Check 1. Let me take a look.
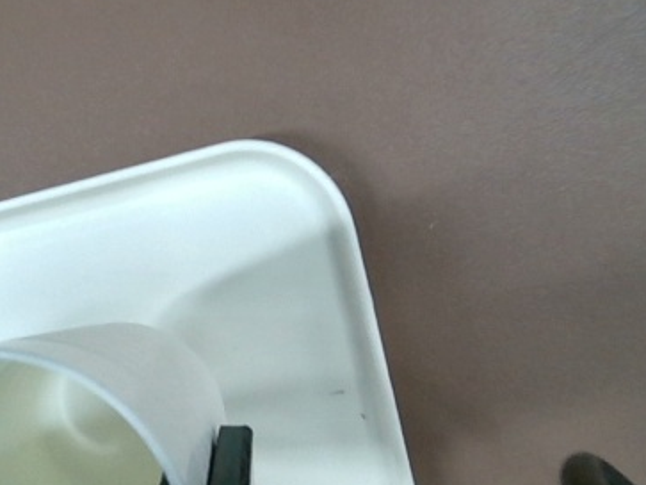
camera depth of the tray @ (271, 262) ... 22 cm
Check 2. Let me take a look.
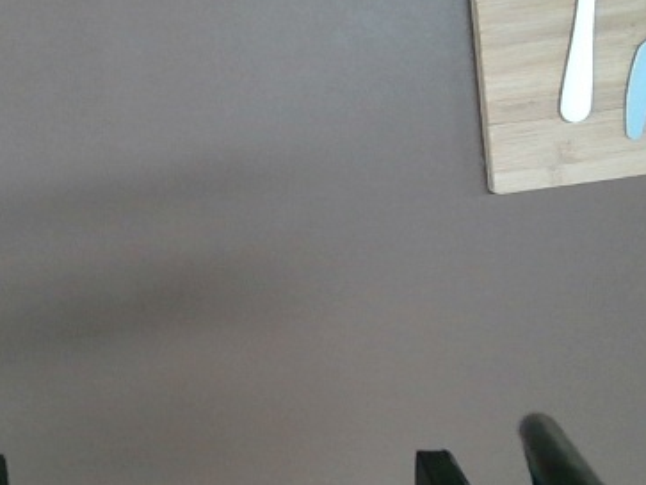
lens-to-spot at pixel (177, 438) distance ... 60 cm
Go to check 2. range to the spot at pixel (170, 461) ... 60 cm
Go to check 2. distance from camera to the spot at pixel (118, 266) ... 56 cm
